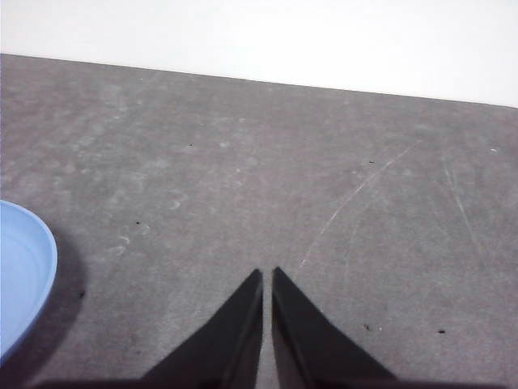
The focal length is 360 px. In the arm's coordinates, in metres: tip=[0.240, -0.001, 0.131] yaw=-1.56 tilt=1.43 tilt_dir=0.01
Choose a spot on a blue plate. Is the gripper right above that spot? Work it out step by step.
Blue plate: at (21, 276)
Where the gripper would land: below the picture
Error right in the picture ≈ -0.167 m
Error up in the picture ≈ 0.101 m
Picture right, in the arm's axes = (cos(yaw), sin(yaw)) = (cos(-1.56), sin(-1.56)) = (0.011, -1.000)
Picture up, in the arm's axes = (-sin(yaw), cos(yaw)) = (1.000, 0.011)
Move = error right * picture right + error up * picture up = -0.167 * (0.011, -1.000) + 0.101 * (1.000, 0.011) = (0.099, 0.168) m
Goal = tip + move = (0.240, -0.001) + (0.099, 0.168) = (0.339, 0.167) m
Length of the move = sqrt(0.099^2 + 0.168^2) = 0.195 m
Lined up (within 0.02 m)? 0.195 >= 0.02, so no
